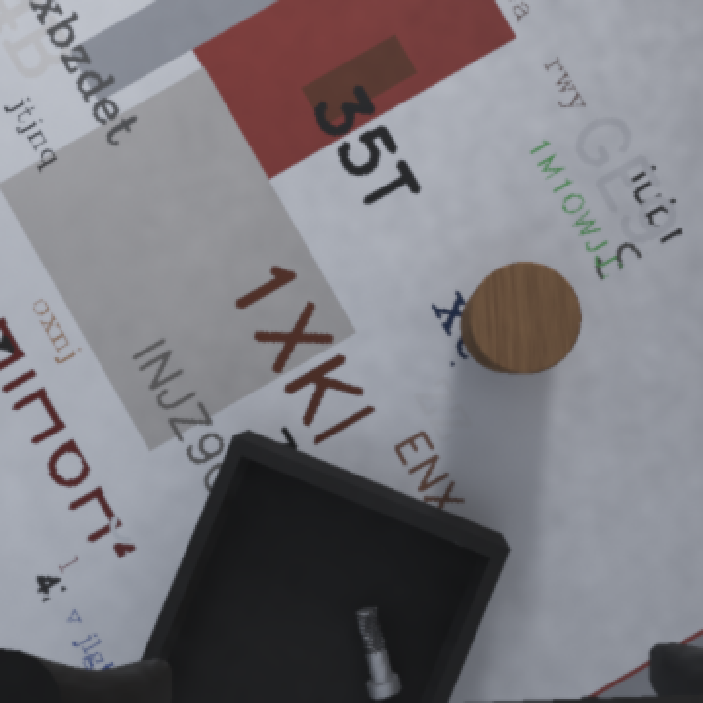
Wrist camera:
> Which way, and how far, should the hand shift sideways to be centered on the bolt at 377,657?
1.1 cm left
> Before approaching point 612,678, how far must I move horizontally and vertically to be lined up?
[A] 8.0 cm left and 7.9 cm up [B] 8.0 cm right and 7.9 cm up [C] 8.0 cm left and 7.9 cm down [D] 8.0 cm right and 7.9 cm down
[D] 8.0 cm right and 7.9 cm down
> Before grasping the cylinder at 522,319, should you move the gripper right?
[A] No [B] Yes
[B] Yes
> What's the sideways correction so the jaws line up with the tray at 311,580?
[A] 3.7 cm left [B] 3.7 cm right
[A] 3.7 cm left
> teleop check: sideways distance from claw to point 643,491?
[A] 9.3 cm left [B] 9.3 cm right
[B] 9.3 cm right
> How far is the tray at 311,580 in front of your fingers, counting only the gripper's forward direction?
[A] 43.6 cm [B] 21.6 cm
[B] 21.6 cm
